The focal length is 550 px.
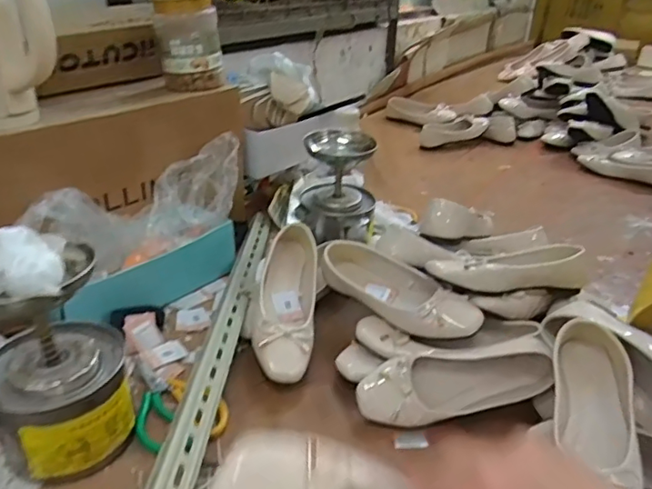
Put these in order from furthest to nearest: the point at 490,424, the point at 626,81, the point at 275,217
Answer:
1. the point at 626,81
2. the point at 275,217
3. the point at 490,424

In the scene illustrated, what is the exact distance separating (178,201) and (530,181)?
932 millimetres

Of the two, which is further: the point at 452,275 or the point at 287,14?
the point at 287,14

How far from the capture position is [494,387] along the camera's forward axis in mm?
673

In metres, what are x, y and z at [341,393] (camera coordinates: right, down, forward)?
(0.020, 0.193, 0.716)

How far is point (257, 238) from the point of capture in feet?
3.321

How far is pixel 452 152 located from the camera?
5.264 feet

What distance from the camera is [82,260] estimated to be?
1.840 ft

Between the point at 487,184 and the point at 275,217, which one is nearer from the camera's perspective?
the point at 275,217

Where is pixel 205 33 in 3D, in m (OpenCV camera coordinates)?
(-0.195, -0.343, 0.902)

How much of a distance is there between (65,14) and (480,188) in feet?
3.386

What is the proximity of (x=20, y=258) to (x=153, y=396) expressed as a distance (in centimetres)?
27.5

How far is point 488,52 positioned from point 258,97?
168.2 cm

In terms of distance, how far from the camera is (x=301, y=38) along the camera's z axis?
57.63 inches

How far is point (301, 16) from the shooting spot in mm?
1431

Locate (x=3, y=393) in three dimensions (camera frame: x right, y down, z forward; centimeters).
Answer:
(-32.1, 14.8, 56.1)

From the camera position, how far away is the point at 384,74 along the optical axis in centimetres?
187.8

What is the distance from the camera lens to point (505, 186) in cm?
144.6

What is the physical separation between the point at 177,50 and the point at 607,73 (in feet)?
6.524

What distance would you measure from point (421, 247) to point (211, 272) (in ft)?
1.157

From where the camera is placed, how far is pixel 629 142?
150.7cm

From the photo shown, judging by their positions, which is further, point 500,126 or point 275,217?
point 500,126

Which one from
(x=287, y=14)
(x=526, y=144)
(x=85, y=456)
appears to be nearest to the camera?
(x=85, y=456)
